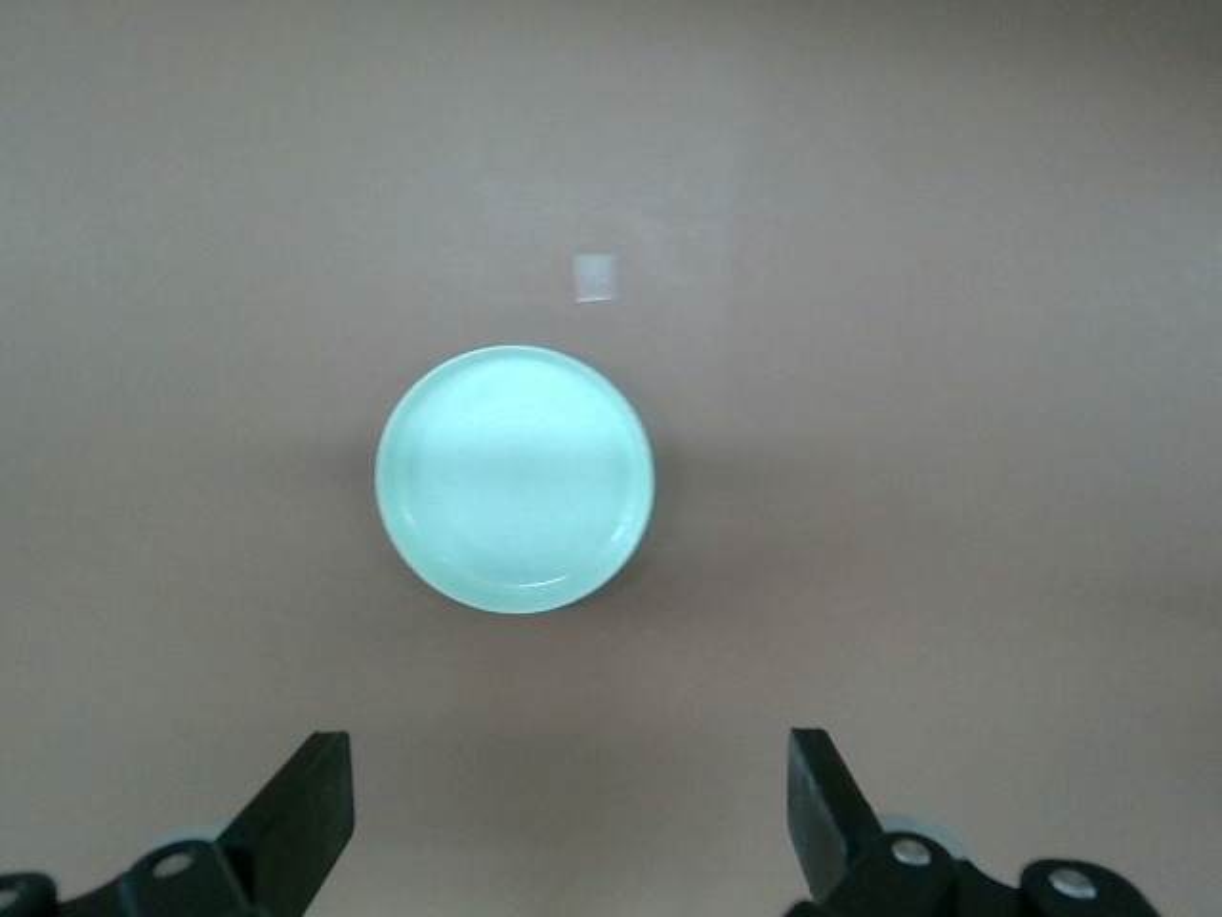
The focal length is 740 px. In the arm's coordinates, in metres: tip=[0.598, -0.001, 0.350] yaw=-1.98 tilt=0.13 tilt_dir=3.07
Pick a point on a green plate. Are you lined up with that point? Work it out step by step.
Green plate: pixel (516, 463)
Going straight down, the gripper lands at: (578, 449)
Error right in the picture: about -0.043 m
Error up in the picture: about -0.009 m
Picture right, in the arm's axes = (cos(yaw), sin(yaw)) = (cos(-1.98), sin(-1.98)) = (-0.398, -0.917)
Picture up, in the arm's axes = (-sin(yaw), cos(yaw)) = (0.917, -0.398)
Move = error right * picture right + error up * picture up = -0.043 * (-0.398, -0.917) + (-0.009) * (0.917, -0.398) = (0.009, 0.043) m
New position = tip + move = (0.598, -0.001) + (0.009, 0.043) = (0.607, 0.042) m
Distance to move = sqrt(0.009^2 + 0.043^2) = 0.044 m
Lined up (within 0.02 m)? 0.044 >= 0.02, so no
